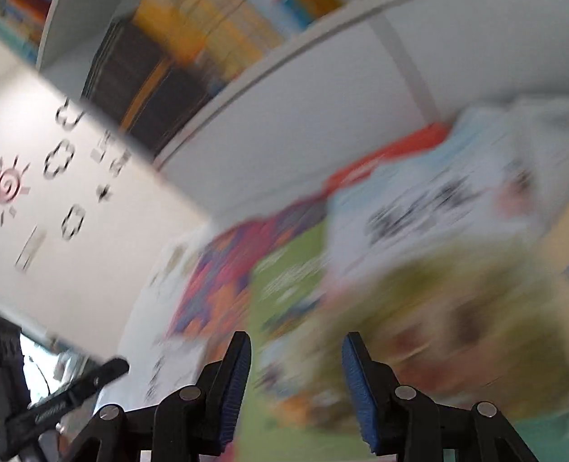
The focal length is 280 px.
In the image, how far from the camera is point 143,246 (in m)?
1.567

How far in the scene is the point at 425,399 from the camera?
0.062 meters

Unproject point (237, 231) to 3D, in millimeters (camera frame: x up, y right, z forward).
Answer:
(0, -77, 459)

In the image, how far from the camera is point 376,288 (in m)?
0.186

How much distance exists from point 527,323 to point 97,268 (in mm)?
1720

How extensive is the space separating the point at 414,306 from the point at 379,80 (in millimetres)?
266

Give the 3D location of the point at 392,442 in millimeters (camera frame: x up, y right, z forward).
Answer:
(-54, 28, 53)

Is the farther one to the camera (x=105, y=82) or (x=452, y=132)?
(x=105, y=82)

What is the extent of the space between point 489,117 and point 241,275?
36.0cm

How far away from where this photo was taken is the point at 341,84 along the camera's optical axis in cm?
30.7

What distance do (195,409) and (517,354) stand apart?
14.5 cm

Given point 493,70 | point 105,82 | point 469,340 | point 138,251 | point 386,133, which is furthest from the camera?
point 138,251

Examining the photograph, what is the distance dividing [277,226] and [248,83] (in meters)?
0.205

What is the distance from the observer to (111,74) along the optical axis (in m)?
0.373

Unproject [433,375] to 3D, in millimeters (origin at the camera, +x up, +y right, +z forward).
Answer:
(-76, 81, 119)

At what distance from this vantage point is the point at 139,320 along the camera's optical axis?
0.567 meters

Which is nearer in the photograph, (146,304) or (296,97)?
(296,97)

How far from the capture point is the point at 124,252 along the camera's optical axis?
1.468 metres

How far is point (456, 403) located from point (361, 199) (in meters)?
0.196

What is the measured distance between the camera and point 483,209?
0.543 ft

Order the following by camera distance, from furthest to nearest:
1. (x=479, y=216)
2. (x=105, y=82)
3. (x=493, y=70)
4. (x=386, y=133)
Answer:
(x=105, y=82), (x=386, y=133), (x=493, y=70), (x=479, y=216)

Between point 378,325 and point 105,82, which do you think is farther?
point 105,82

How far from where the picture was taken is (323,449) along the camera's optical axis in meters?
0.136
